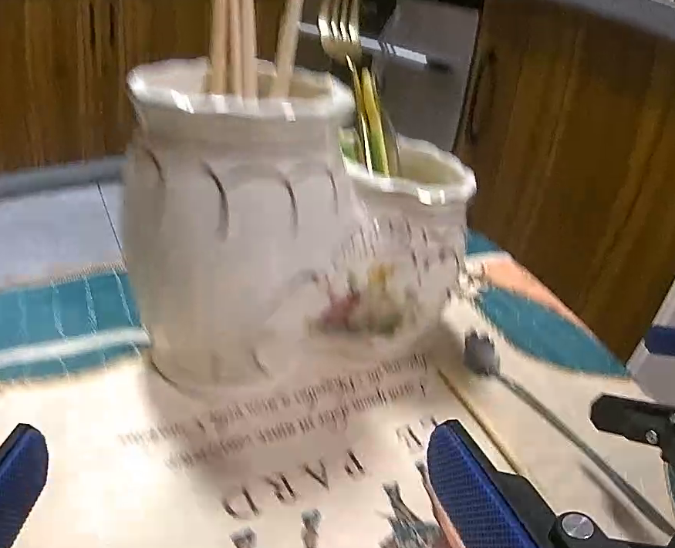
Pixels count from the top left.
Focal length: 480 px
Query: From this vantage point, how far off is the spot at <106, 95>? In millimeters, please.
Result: 1317 mm, roughly.
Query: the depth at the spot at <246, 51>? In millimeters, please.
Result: The depth is 190 mm.
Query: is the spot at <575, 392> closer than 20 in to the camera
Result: yes
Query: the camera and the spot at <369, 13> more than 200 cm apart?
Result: no
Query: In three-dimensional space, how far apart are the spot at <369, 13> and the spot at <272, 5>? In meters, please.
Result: Straight line: 0.428 m.
